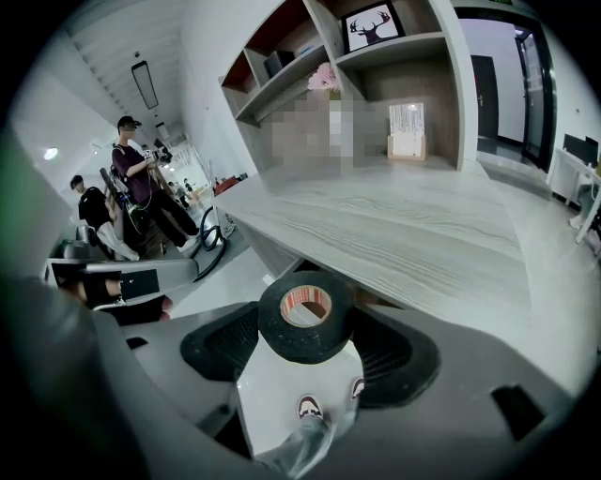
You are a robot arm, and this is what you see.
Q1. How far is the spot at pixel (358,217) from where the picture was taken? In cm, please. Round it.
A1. 18

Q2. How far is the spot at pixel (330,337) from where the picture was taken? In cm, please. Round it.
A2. 7

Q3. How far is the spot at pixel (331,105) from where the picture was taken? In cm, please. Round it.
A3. 33

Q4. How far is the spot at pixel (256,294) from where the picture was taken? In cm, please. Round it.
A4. 109

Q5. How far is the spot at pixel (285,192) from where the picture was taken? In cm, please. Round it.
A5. 34

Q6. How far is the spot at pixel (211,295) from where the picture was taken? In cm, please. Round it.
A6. 87

